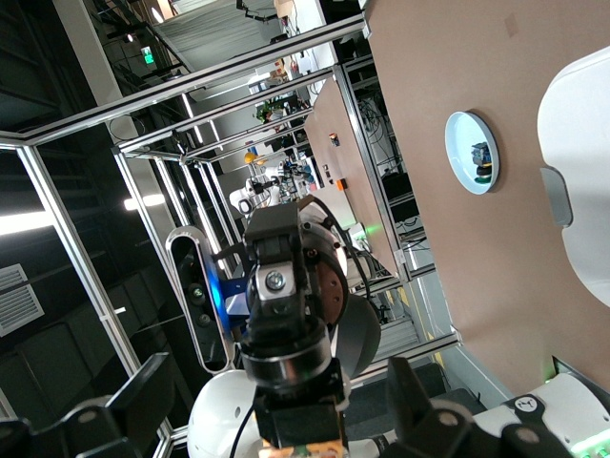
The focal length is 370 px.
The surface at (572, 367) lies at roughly 72.6 centimetres from the camera.
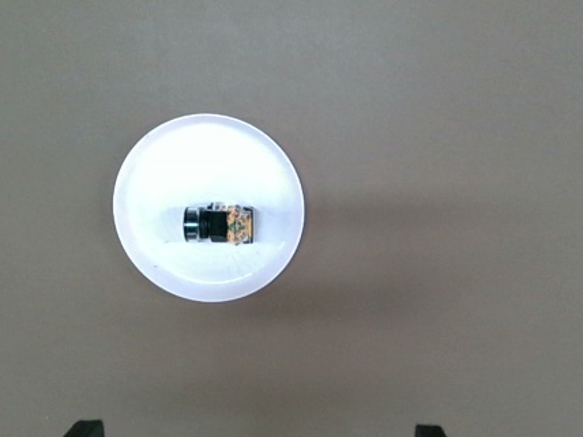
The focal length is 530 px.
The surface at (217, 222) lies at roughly 49.9 centimetres from the camera.
